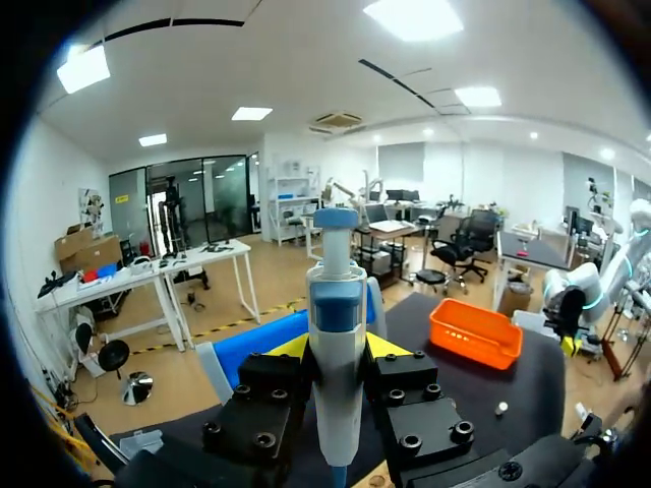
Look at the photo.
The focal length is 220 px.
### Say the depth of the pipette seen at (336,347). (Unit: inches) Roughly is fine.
3 in

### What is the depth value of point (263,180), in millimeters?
4504 mm

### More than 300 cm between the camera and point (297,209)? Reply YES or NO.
YES

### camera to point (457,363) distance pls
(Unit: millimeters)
462 mm

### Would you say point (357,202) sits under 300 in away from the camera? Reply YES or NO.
YES

